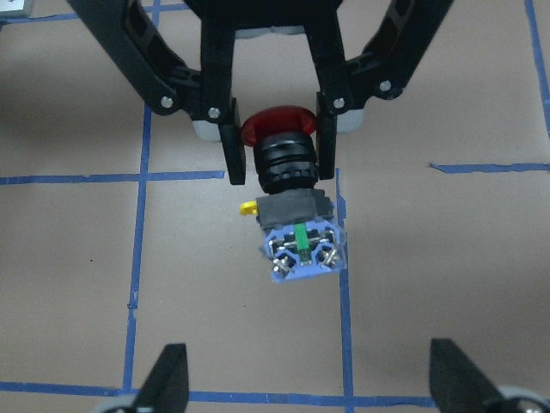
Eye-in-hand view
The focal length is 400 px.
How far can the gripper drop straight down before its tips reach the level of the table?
0.279 m.

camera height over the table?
0.449 m.

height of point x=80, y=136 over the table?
0.000 m.

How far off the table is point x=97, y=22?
0.335 m.

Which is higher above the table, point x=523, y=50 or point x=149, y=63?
Point x=149, y=63.

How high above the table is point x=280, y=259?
0.272 m.

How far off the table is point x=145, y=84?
0.312 m.

